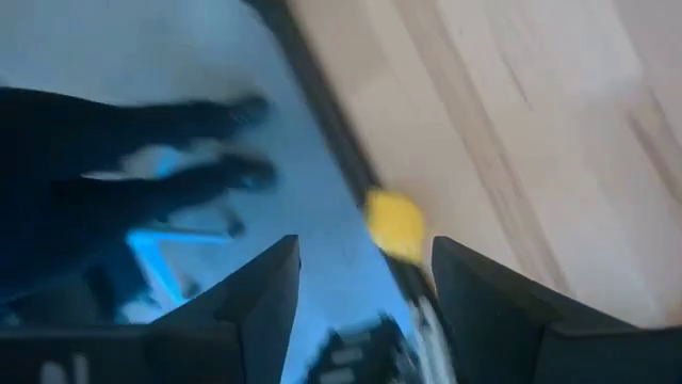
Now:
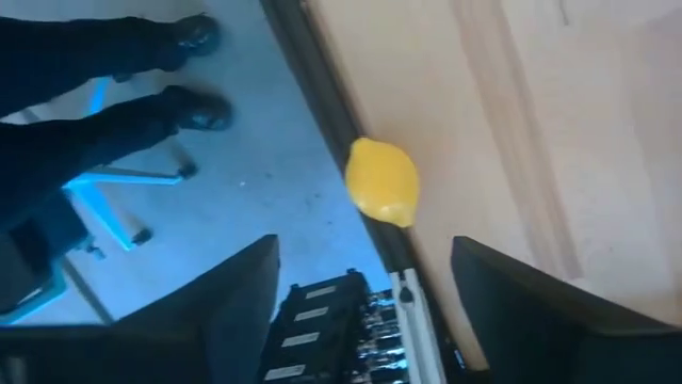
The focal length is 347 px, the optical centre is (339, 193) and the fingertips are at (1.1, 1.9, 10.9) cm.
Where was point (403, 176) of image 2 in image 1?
[411, 218]
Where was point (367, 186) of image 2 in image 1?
[382, 226]
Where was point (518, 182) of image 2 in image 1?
[509, 227]
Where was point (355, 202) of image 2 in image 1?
[374, 239]
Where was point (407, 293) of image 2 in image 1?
[423, 319]
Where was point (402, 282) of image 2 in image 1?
[418, 308]
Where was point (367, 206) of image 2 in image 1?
[383, 242]
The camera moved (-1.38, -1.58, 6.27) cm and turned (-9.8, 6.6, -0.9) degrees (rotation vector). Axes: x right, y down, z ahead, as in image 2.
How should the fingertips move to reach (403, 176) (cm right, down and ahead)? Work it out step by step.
Same point in image 1: (411, 218)
Lens distortion: small
Corrected for the turn = (411, 218) rotated by (9.8, -6.6, 0.9) degrees = (370, 159)
Parallax in x = 370 - 403 = -33 px
Pixels from centre = 370 - 339 = 31 px
Depth = (focal length * move right - pixels from centre * move ahead) / parallax = (347 * (-1.38) - 31 * 6.27) / (-33) = (-478.86 - 194.37) / (-33) = -673.23 / (-33) = 20.4 cm
Right of the camera = (x - centre x) * depth / focal length = (403 - 339) * 20.4 / 347 = 3.8 cm
Down from the camera = (y - centre y) * depth / focal length = (176 - 193) * 20.4 / 347 = -1.0 cm
From the fingertips = (right, down, depth) - fingertips = (3.8, -1.0, 20.4) - (1.1, 1.9, 10.9) = (2.7, -2.9, 9.5) cm
Between the fingers? no
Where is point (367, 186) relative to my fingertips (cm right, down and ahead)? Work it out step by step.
Same point in image 1: (382, 226)
Lens distortion: small
Corrected for the turn = (382, 226) rotated by (9.8, -6.6, 0.9) degrees = (342, 167)
Parallax in x = 342 - 367 = -25 px
Pixels from centre = 342 - 339 = 3 px
Depth = (focal length * move right - pixels from centre * move ahead) / parallax = (347 * (-1.38) - 3 * 6.27) / (-25) = (-478.86 - 18.81) / (-25) = -497.67 / (-25) = 19.9 cm
Right of the camera = (x - centre x) * depth / focal length = (367 - 339) * 19.9 / 347 = 1.6 cm
Down from the camera = (y - centre y) * depth / focal length = (186 - 193) * 19.9 / 347 = -0.4 cm
From the fingertips = (right, down, depth) - fingertips = (1.6, -0.4, 19.9) - (1.1, 1.9, 10.9) = (0.5, -2.3, 9.0) cm
Between the fingers? no
